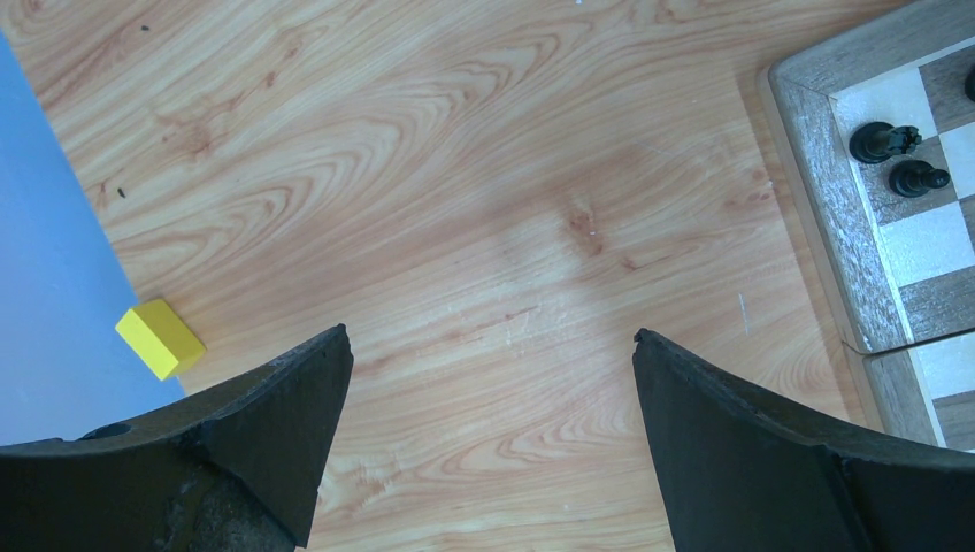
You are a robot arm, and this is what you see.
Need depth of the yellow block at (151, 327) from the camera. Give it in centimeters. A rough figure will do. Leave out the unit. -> 34
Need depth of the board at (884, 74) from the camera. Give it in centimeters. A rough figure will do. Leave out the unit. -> 21
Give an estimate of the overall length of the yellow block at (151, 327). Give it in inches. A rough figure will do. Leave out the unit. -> 2
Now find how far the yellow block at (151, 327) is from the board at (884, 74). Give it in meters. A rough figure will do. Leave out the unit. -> 0.44
